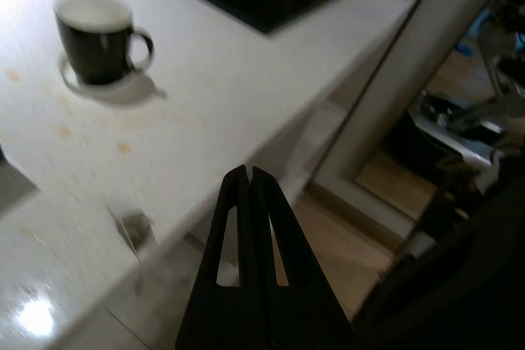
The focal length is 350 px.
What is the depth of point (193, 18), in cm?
64.3
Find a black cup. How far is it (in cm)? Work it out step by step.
Location: (98, 31)
Endpoints: (65, 48), (132, 26)
Size in pixels = √((132 - 65)² + (48 - 26)²) = 71 px
Physical size ≈ 9.0 cm
Distance from the camera = focal length × physical size / size in pixels = 350 × 9.0 / 71 = 44.4 cm
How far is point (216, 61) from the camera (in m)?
0.577
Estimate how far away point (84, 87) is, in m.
0.477
